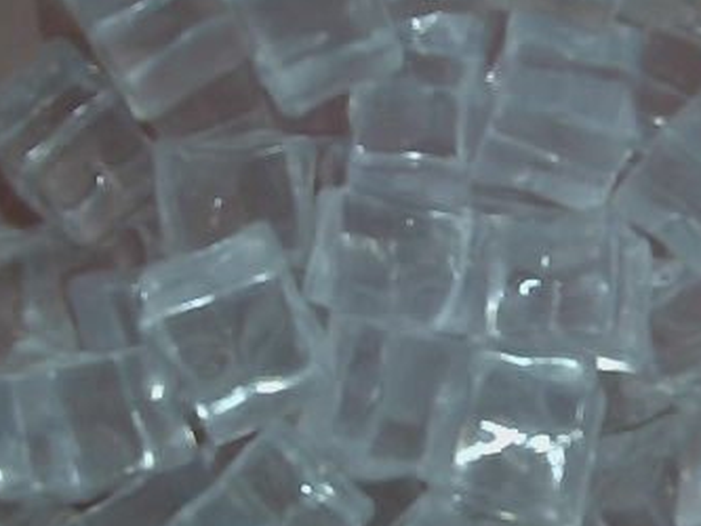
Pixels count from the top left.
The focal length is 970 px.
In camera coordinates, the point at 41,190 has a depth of 6.6 in.
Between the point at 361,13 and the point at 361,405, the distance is 2.6 in.
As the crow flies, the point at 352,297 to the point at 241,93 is 1.5 in.
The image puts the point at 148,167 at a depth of 6.6 in.
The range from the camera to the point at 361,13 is 6.5 in.
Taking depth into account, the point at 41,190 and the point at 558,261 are 3.4 in apart.
